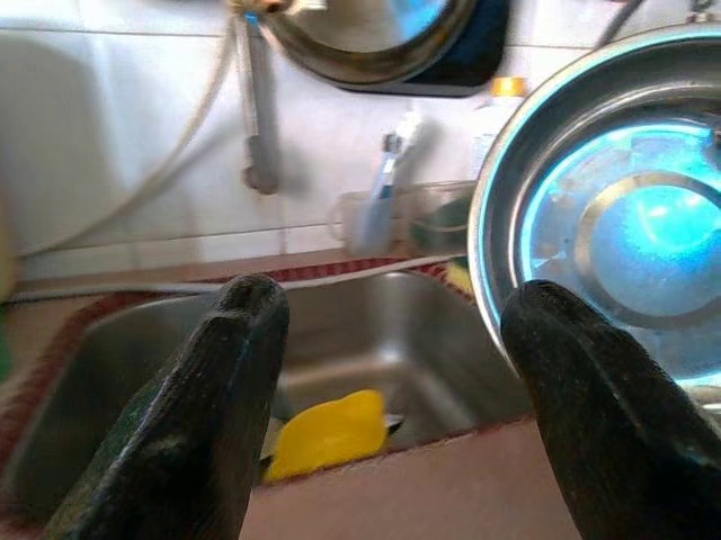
1. How far do you reckon the spot at pixel x=340, y=351 is from the yellow sponge at x=334, y=433?
The spot at pixel x=340, y=351 and the yellow sponge at x=334, y=433 are 155 millimetres apart.
2. What's the distance from my viewpoint to the bowl at x=631, y=225?
Relative to the camera, the bowl at x=631, y=225 sits at a depth of 179 millimetres.
3. The spot at pixel x=701, y=284 — depth?
In this image, the depth of the spot at pixel x=701, y=284 is roughly 175 millimetres.
4. closer one? the yellow sponge at x=334, y=433 / the spot at pixel x=216, y=236
The nearer to the camera, of the yellow sponge at x=334, y=433 and the spot at pixel x=216, y=236, is the yellow sponge at x=334, y=433.
5. Which of the two, the spot at pixel x=228, y=298 or the spot at pixel x=340, y=351, is further from the camera?
Of the spot at pixel x=228, y=298 and the spot at pixel x=340, y=351, the one with the larger depth is the spot at pixel x=340, y=351.
